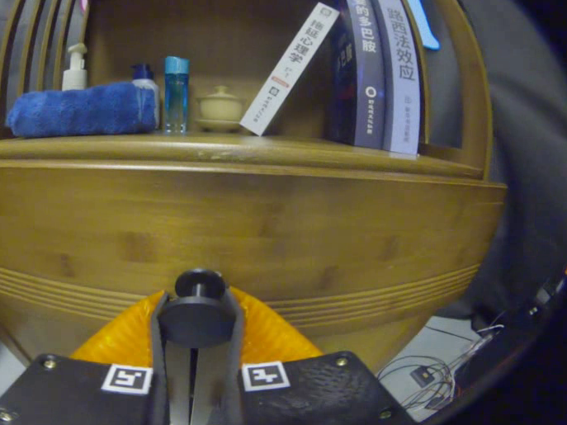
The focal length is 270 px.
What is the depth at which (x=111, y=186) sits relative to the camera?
0.119 m

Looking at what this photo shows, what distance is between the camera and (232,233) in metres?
0.143

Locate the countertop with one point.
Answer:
[200, 148]

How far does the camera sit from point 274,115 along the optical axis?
326 mm

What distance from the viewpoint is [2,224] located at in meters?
0.103

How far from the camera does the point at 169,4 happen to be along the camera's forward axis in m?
0.354

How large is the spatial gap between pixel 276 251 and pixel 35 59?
468 millimetres

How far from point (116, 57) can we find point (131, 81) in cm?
7.5

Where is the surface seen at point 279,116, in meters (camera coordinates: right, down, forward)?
(0.001, -0.204, 0.482)

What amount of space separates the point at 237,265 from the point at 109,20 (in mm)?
607

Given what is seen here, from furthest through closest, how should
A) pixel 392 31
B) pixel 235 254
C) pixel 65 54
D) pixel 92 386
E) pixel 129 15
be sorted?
pixel 129 15, pixel 65 54, pixel 392 31, pixel 235 254, pixel 92 386

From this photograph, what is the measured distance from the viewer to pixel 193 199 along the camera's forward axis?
5.21 inches

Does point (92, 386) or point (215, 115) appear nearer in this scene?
point (92, 386)

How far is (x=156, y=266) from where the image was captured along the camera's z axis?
137 mm

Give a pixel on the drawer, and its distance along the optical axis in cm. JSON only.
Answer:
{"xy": [200, 233], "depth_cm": 13.8}

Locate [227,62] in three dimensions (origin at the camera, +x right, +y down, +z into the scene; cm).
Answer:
(-8.7, -32.9, 43.6)

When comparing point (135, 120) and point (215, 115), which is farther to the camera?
point (215, 115)

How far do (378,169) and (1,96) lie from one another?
40.9cm

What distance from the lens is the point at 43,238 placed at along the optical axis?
0.374ft
